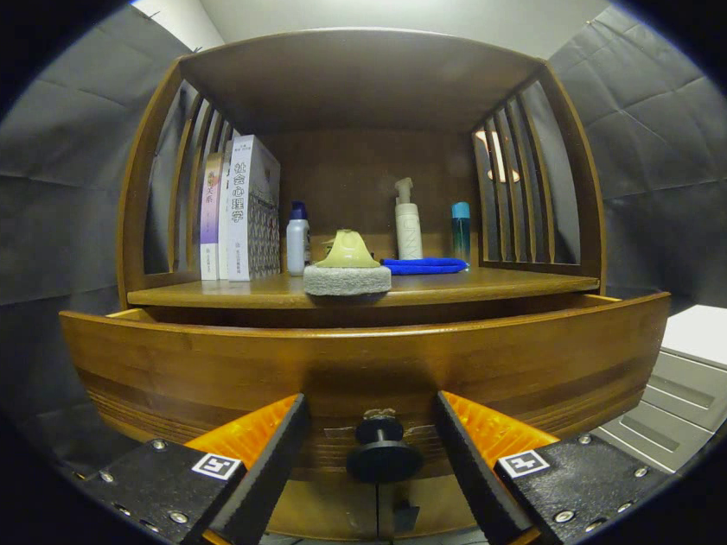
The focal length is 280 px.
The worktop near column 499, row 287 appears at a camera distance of 237 millimeters.
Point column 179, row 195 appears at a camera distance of 329 millimeters.
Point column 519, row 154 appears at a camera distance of 367 millimeters.
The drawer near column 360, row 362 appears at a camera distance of 137 millimeters.
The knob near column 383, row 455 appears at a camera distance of 101 millimeters.
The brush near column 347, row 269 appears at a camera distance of 217 millimeters.
